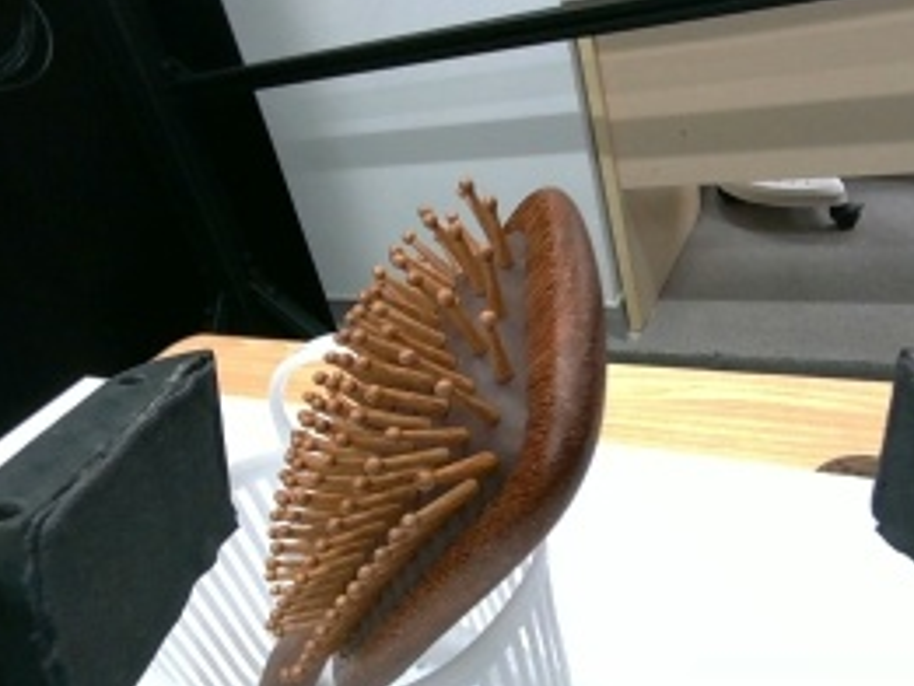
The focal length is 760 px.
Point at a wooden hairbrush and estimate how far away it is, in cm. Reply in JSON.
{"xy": [442, 442], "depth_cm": 13.4}
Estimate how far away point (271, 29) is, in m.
1.510
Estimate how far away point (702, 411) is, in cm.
41.8
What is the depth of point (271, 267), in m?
1.584
